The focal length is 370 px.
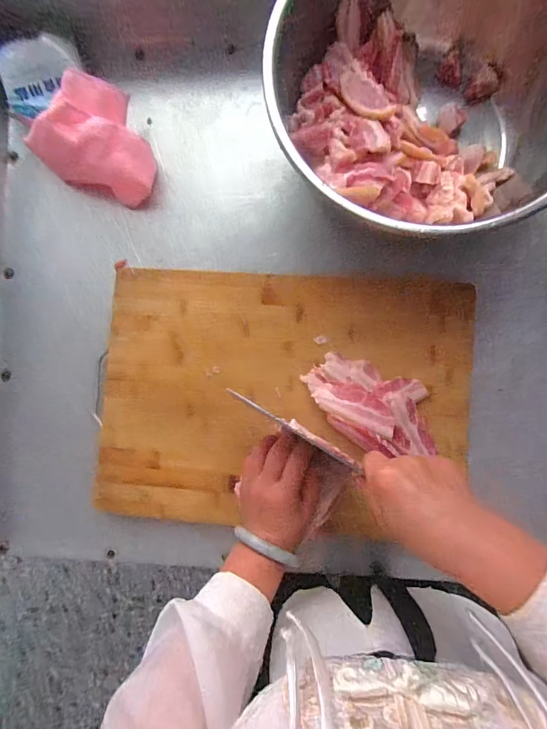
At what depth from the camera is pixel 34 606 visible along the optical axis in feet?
3.976

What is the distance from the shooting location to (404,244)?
1.439 ft

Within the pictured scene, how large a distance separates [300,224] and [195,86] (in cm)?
24.8

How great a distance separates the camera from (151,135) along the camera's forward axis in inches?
19.60

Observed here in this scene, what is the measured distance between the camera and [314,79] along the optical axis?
0.441 metres

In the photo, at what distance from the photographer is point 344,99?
42.4 centimetres

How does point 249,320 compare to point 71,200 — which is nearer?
point 249,320

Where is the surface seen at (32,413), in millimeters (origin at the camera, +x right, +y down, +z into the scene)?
(-331, 68, 508)

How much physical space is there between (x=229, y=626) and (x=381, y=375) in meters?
0.295

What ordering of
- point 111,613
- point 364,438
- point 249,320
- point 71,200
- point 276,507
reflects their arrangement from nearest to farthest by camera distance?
point 276,507 → point 364,438 → point 249,320 → point 71,200 → point 111,613

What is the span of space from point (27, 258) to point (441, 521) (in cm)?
57.6

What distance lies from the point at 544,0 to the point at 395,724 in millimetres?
653

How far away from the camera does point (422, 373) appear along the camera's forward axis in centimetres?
43.6

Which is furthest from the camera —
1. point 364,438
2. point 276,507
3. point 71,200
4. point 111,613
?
point 111,613

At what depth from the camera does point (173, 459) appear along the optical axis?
462mm

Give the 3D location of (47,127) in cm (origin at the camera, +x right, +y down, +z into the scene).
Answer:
(-26.8, -28.1, 43.9)

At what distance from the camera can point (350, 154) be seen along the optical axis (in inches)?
15.41

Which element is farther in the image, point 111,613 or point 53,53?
point 111,613

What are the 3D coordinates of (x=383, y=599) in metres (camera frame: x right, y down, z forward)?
(0.113, 0.240, 0.377)

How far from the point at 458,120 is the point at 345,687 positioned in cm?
57.5

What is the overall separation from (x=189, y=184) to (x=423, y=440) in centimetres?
43.8

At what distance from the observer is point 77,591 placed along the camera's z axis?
121.5 cm

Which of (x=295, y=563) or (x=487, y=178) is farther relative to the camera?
(x=487, y=178)
